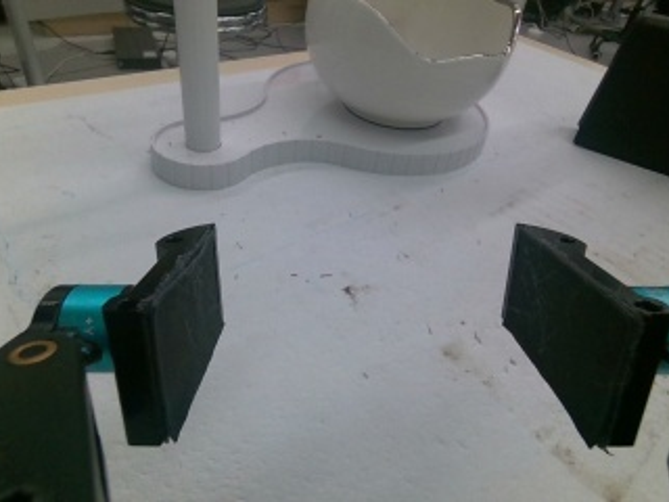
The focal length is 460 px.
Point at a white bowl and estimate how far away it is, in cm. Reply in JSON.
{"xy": [408, 55], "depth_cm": 25.3}
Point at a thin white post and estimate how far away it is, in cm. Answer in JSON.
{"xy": [199, 36], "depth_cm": 22.2}
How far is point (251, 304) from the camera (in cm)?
19.5
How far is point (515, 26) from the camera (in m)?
0.286
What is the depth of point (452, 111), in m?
0.293
